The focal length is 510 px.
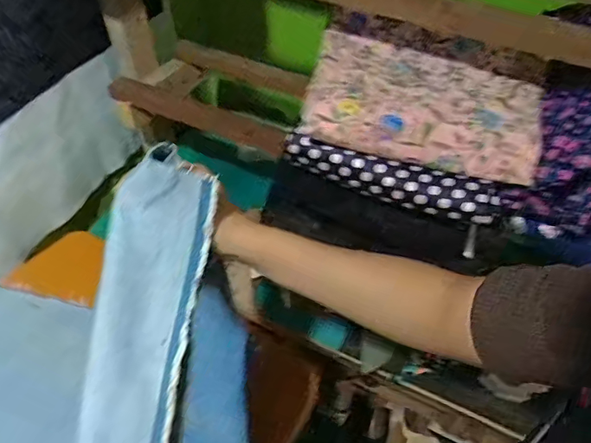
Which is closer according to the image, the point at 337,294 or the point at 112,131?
the point at 337,294

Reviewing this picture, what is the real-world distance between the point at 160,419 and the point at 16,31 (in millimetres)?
598

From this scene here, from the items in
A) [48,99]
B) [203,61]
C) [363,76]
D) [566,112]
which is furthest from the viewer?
[203,61]

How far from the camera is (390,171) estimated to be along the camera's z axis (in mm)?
547

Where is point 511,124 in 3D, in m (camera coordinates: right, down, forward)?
(0.222, -0.100, 0.522)

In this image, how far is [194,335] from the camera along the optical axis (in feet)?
1.362

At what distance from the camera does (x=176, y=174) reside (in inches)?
15.76

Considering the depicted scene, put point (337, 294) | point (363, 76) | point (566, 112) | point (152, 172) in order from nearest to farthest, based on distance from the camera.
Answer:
point (152, 172)
point (337, 294)
point (566, 112)
point (363, 76)

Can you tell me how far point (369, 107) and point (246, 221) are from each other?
19.8cm

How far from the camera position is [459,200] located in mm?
519

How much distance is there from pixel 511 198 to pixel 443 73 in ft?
0.515

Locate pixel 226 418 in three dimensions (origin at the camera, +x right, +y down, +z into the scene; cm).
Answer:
(-5.7, 16.2, 42.0)

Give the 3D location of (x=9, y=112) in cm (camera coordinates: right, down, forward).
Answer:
(-41.7, -15.9, 74.5)

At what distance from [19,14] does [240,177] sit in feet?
1.550

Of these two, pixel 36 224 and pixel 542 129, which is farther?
pixel 36 224

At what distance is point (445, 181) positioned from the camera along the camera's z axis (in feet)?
1.746

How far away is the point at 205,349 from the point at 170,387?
0.039 m

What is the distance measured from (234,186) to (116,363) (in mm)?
686

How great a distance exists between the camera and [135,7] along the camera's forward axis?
780mm

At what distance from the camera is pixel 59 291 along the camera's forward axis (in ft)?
2.495

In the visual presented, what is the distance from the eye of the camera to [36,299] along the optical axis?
2.348ft

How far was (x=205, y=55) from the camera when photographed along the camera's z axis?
2.947 feet

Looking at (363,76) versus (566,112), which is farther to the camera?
(363,76)
